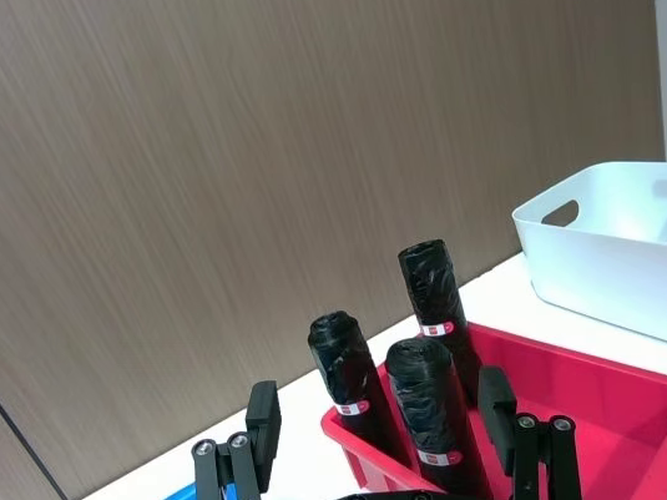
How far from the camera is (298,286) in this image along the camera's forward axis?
1.967ft

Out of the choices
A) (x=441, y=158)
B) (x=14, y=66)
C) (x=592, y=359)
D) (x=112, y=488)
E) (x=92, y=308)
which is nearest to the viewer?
(x=592, y=359)

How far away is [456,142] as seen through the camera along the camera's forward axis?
646 millimetres

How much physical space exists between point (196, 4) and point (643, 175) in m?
0.56

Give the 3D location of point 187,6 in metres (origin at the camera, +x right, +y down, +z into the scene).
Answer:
(-0.145, -0.241, 0.482)

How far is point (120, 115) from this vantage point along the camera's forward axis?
0.48 meters

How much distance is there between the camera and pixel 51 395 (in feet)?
1.69

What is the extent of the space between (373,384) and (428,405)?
0.349 ft

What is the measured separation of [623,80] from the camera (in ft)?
2.46

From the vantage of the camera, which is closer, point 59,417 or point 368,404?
point 368,404

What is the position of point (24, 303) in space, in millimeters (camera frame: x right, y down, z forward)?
(-297, 51, 487)

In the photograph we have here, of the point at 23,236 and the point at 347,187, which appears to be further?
the point at 347,187

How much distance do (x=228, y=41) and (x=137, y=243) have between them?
0.751ft

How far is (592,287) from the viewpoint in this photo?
51.4cm

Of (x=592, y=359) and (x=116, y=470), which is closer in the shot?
(x=592, y=359)

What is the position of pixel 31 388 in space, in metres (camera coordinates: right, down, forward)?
(-0.299, 0.137, 0.506)

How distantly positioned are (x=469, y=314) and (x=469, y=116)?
0.26m

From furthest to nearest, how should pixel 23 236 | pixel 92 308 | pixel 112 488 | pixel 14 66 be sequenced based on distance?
pixel 112 488 → pixel 92 308 → pixel 23 236 → pixel 14 66

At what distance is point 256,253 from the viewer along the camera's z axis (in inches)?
22.42

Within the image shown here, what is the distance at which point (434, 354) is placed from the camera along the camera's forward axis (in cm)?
28.9

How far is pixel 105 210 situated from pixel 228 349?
8.13 inches

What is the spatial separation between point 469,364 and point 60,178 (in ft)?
1.39

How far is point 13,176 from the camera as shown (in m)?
0.46
